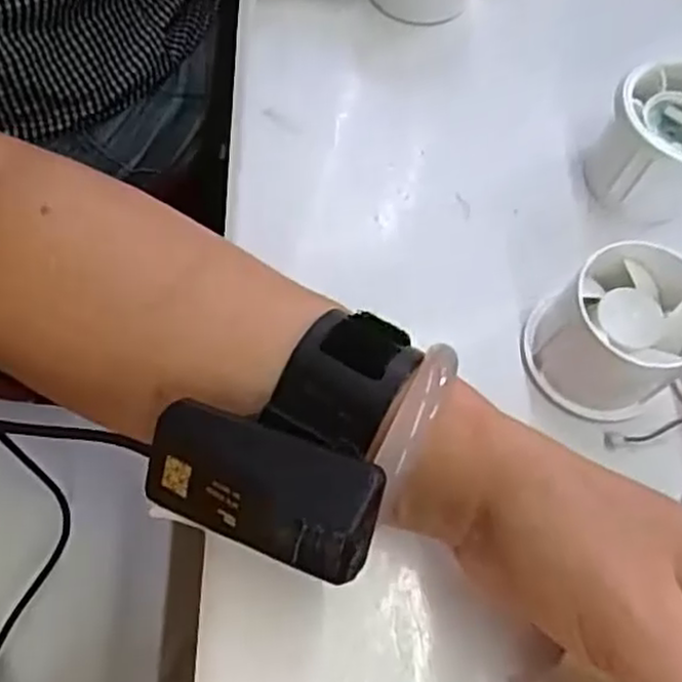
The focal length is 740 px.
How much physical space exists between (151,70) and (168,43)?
0.094ft

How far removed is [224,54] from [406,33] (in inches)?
11.83

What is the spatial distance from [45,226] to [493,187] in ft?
0.663

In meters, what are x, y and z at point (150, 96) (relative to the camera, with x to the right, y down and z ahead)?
(-0.148, -0.188, 0.557)

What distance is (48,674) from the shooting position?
39.6cm

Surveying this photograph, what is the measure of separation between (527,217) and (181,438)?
200mm

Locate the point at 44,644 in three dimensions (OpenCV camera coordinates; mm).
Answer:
(-158, 161, 397)

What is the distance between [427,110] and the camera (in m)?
0.359

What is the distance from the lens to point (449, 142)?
35.5 cm

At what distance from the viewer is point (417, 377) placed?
238 millimetres

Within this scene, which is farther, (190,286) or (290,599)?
(290,599)

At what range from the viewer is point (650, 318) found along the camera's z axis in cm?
28.4

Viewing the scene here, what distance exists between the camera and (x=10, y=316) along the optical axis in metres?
0.255

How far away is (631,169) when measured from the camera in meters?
0.318

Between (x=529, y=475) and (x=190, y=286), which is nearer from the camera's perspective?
(x=529, y=475)

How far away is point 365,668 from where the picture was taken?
266 mm

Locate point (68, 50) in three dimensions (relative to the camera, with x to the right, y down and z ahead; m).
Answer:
(-0.187, -0.199, 0.491)

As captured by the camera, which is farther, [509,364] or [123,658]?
[123,658]

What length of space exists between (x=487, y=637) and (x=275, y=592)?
77mm

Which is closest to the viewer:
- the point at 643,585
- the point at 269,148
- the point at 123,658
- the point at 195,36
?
the point at 643,585

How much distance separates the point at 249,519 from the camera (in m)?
0.208

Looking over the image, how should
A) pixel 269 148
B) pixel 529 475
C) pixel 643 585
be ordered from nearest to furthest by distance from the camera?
pixel 643 585
pixel 529 475
pixel 269 148

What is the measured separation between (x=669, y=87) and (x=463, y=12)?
0.381 ft
